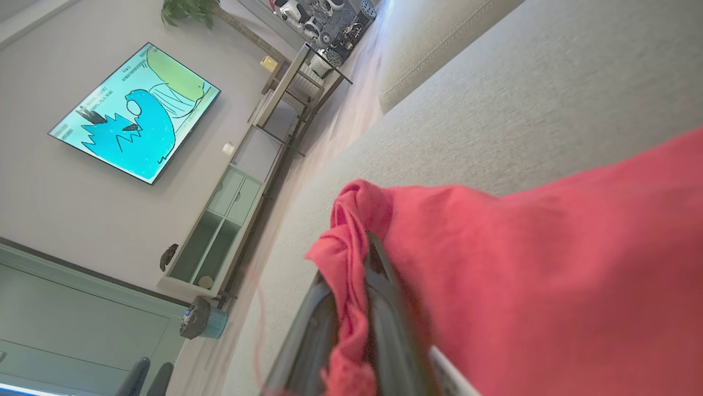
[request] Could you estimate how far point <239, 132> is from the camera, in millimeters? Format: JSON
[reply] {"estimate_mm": 2605}
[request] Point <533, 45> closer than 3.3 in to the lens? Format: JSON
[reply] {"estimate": false}
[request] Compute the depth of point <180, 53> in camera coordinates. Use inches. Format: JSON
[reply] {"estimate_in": 100.8}
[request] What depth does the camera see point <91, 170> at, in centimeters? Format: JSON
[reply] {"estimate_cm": 192.4}
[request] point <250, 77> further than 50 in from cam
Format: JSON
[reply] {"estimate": true}
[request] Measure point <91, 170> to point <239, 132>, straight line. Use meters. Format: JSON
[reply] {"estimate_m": 1.173}
